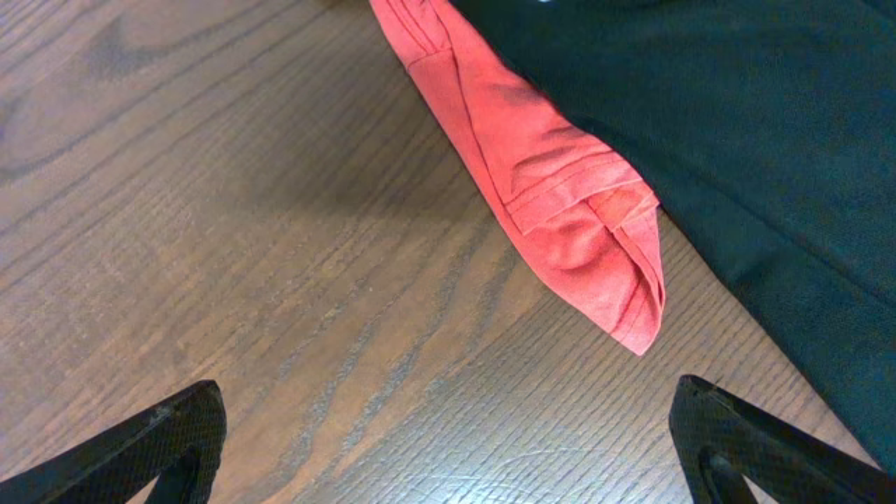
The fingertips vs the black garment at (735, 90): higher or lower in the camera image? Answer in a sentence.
In the camera image, the fingertips appear lower than the black garment at (735, 90).

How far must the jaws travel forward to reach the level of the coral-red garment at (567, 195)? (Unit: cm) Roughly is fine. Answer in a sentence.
In the gripper's forward direction, the gap from the tips to the coral-red garment at (567, 195) measures 13 cm.

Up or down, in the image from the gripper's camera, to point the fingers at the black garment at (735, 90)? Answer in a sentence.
As shown by the wrist cam, the gripper reaches the black garment at (735, 90) in aim by moving up.

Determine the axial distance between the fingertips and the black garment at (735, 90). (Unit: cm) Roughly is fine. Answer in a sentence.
The forward distance from the fingertips along the gripper's pointing direction to the black garment at (735, 90) is 17 cm.

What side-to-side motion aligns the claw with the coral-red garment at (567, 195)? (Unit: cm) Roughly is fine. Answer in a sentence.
The left/right displacement of the coral-red garment at (567, 195) relative to the tool tip is 6 cm to the right.

